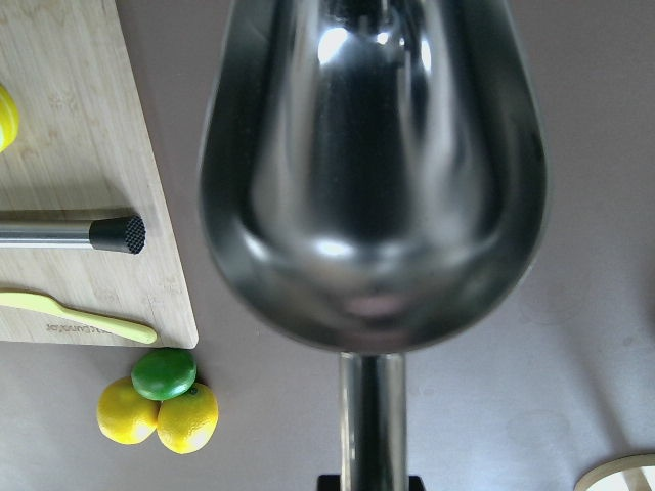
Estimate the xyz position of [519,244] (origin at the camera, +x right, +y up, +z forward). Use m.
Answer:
(0.062, 0.000, 0.153)

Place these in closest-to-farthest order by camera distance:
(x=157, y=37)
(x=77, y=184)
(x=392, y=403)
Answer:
(x=392, y=403) < (x=157, y=37) < (x=77, y=184)

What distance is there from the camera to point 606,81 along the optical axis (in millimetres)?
326

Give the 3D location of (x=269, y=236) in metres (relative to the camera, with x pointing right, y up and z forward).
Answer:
(-0.016, 0.002, 0.130)

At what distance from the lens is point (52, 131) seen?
0.361 meters

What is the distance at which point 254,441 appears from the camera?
1.947ft

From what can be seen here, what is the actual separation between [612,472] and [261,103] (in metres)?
0.629

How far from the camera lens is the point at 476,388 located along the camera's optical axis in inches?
19.99

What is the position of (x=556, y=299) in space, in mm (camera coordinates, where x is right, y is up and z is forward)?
(208, -51, 433)

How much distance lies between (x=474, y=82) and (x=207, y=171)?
8.5cm

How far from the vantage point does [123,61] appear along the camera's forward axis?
1.096ft

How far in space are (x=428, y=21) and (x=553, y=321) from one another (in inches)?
15.27

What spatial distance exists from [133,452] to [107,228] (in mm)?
393

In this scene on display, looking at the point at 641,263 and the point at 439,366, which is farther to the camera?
the point at 439,366

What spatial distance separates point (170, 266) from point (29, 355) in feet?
0.821

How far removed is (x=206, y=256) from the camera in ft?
1.434

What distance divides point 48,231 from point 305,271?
1.130 ft

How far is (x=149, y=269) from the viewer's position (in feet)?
1.411

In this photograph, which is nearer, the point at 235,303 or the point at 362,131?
the point at 362,131

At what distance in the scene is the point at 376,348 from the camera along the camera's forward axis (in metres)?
0.120

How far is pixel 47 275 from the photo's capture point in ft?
1.457

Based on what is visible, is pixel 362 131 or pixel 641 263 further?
pixel 641 263

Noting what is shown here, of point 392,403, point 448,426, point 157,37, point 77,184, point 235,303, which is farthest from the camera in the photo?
point 448,426
